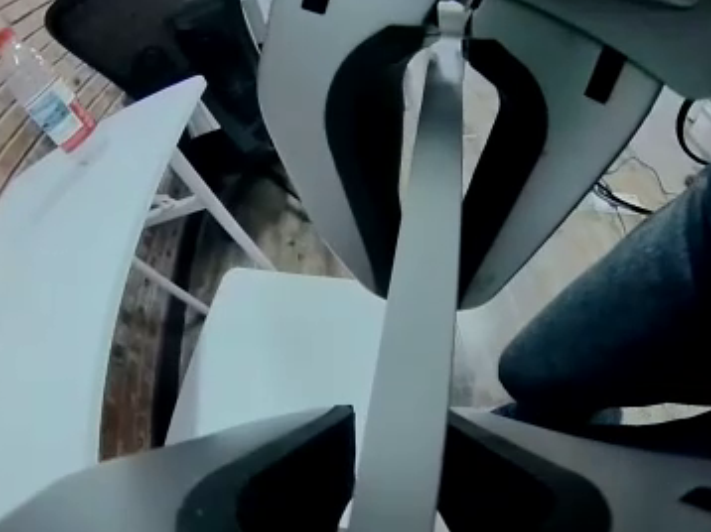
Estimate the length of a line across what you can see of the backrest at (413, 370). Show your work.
True size ≈ 1.8 cm
Edge pixels: (376, 365), (449, 375)
Apparent size = √((449 − 376)² + (375 − 365)²) = 74 px
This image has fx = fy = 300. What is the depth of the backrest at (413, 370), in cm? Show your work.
Depth = focal length × true size ÷ apparent size = 300 × 1.8 ÷ 74 = 7.3 cm
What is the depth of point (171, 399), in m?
0.847
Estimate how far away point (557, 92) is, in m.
0.062
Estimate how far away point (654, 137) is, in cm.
128.1
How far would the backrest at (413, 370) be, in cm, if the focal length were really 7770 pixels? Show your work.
Depth = focal length × true size ÷ apparent size = 7770 × 1.8 ÷ 74 = 189.0 cm
